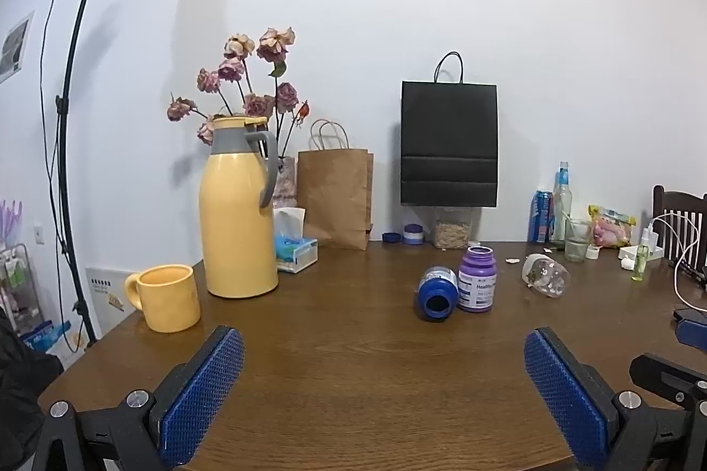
Prompt: From which side should air be blown at the yellow mug to move it away from the photo's middle, left or right?
A) right
B) left
Response: A)

Prompt: Quick one: tapping the purple bottle @ (476, 274) to move it farther from the yellow mug. left or right side, as seen in the image?
A) left
B) right
Response: A)

Prompt: If this image were split down the middle into two tiles, which tile would lack the purple bottle @ (476, 274), left or right?
A) left
B) right
Response: A)

